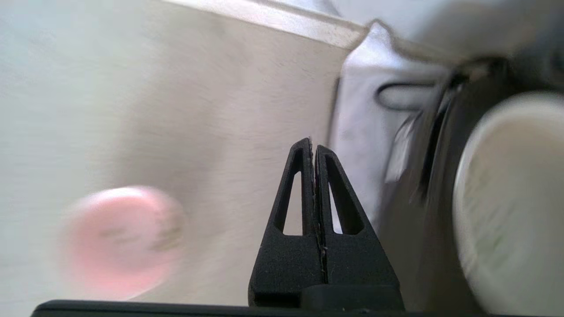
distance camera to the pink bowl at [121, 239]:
35.1 cm
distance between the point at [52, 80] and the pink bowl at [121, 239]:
22.9 cm
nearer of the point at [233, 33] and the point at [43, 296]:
the point at [43, 296]
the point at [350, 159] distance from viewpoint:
41.1 cm
